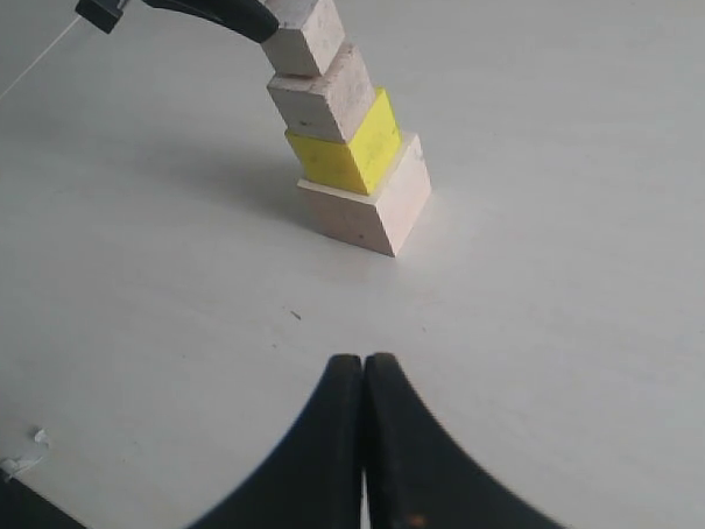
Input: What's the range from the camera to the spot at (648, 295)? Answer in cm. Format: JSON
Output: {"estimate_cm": 44.0}
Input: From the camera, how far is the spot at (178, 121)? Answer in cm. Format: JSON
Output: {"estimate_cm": 72.3}
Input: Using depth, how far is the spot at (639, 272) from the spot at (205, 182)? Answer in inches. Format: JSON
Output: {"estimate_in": 17.6}
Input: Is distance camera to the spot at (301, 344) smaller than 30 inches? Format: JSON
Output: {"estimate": true}
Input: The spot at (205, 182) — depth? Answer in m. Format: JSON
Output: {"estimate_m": 0.647}
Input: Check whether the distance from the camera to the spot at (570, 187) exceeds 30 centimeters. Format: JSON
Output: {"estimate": true}
